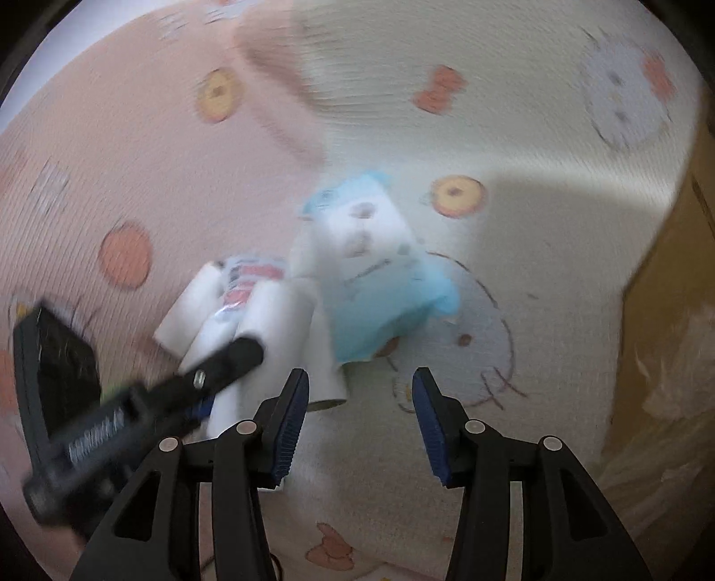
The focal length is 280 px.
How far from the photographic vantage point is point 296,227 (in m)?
0.30

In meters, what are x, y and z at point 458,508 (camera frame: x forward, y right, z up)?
(0.157, 0.077, -0.158)

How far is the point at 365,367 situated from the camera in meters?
0.23

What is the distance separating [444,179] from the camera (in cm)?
28.4

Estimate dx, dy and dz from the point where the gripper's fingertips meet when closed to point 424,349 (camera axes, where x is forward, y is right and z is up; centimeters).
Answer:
(9.2, 5.4, -0.2)

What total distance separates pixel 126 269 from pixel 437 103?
390 millimetres

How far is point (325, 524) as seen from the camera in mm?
163

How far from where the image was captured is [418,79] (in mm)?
186

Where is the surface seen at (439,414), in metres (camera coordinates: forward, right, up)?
(0.085, 0.028, -0.038)

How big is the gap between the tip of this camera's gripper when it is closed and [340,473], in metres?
0.12

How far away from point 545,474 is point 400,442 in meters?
0.16

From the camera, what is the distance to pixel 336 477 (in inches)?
7.30

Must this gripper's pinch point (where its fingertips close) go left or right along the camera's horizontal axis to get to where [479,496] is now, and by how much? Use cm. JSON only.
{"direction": "right", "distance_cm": 2.8}

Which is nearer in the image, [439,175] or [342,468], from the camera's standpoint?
[342,468]

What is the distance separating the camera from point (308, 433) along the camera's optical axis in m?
0.20

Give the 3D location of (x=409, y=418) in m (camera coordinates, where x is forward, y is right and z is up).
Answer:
(0.202, 0.040, -0.092)

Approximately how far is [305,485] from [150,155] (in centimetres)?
33.4

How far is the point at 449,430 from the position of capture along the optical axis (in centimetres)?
7.7

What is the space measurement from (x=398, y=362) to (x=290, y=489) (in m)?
0.14

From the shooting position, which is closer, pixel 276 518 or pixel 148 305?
pixel 276 518

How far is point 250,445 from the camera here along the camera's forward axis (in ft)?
0.22

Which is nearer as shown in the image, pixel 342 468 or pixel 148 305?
pixel 342 468

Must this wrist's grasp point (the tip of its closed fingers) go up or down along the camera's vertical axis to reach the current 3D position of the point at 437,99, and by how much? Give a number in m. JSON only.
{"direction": "up", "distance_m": 0.234}

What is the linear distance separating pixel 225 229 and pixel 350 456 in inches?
10.78

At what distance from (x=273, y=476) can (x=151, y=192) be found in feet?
0.99
